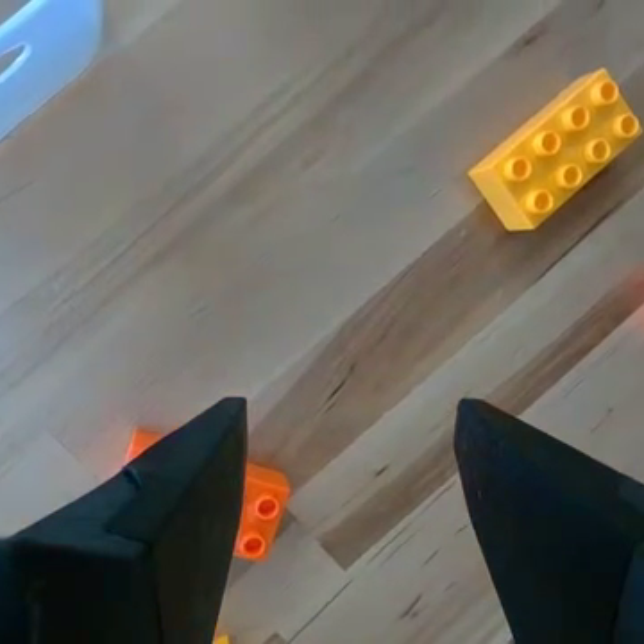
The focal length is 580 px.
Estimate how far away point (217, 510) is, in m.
0.080
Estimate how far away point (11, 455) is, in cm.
21.7
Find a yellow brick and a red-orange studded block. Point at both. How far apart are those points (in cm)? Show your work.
Yellow brick: at (528, 177), depth ≈ 22.6 cm
Red-orange studded block: at (265, 483), depth ≈ 22.3 cm
Difference across the image ≈ 15.7 cm
Depth difference = 22.6 - 22.3 = 0.3 cm
Distance = √(difference across the image² + depth difference²) = √(15.7² + 0.3²) = 15.7 cm
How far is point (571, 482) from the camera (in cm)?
7.4
